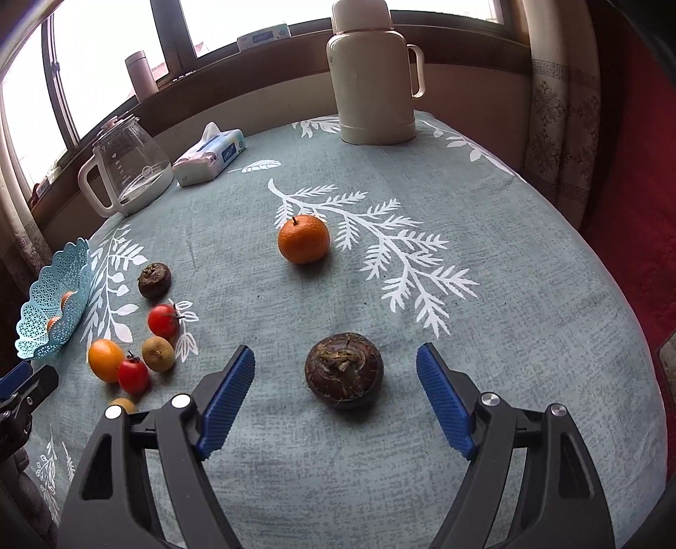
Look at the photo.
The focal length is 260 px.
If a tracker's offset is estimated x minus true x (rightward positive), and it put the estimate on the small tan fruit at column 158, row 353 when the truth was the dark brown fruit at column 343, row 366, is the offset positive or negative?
negative
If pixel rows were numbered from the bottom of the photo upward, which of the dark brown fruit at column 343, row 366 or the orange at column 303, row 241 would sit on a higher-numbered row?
the orange
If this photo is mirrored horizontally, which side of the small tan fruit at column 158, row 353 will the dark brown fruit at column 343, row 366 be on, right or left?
left
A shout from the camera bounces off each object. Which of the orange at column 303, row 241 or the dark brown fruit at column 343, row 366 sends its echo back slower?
the orange
